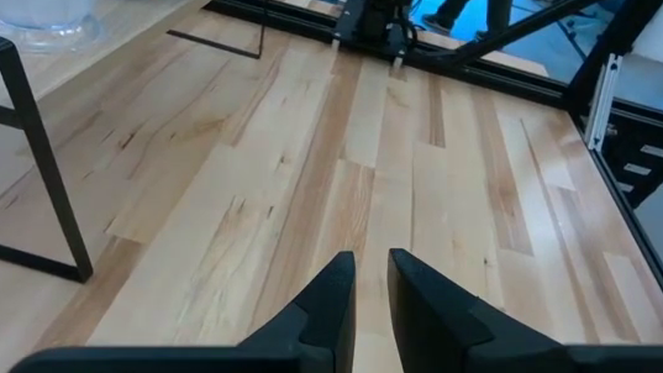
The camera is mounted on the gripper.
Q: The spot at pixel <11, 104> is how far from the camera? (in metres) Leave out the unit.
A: 0.192
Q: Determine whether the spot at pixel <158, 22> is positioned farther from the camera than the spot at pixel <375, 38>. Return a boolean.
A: False
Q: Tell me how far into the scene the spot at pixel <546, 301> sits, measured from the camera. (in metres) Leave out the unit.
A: 0.368
